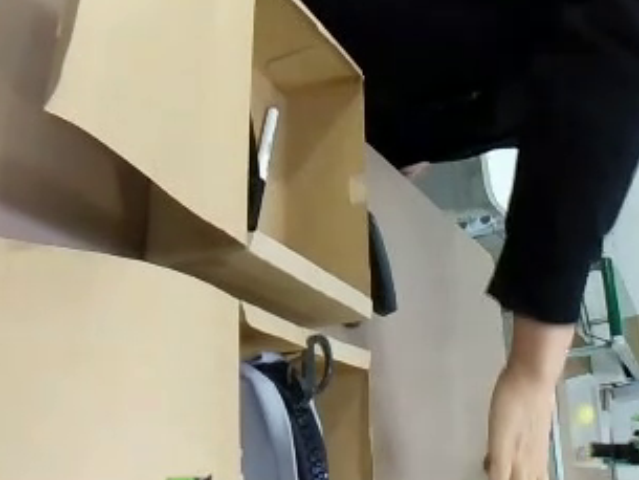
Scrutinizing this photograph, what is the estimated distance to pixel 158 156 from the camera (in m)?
0.39

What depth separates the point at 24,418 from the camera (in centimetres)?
30.9

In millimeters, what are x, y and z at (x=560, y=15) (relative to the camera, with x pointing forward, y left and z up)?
(632, -210, 202)

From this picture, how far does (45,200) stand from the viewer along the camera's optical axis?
1.426ft

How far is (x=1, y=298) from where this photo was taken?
322mm

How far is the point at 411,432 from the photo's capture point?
846mm

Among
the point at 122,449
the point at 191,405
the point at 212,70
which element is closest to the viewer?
the point at 122,449

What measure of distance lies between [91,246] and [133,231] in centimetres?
4.3

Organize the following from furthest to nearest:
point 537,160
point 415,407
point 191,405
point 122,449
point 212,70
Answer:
1. point 415,407
2. point 537,160
3. point 212,70
4. point 191,405
5. point 122,449

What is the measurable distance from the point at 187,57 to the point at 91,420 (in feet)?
0.71

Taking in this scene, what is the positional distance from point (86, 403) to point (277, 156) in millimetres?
393

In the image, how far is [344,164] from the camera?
660 mm

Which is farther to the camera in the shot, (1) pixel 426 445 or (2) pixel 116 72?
(1) pixel 426 445

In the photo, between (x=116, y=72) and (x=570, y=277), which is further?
(x=570, y=277)

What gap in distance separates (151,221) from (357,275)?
18.6cm

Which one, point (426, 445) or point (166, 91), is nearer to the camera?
point (166, 91)

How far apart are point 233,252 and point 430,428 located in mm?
509

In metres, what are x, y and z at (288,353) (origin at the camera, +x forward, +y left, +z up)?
(0.509, 0.022, -0.076)

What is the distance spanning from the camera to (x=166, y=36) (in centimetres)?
41.3

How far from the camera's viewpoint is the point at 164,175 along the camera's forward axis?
1.279 ft

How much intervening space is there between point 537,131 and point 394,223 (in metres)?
0.31

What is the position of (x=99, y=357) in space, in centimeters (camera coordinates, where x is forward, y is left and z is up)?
(34.7, 10.5, -5.4)

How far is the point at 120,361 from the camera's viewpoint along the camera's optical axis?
0.35 m
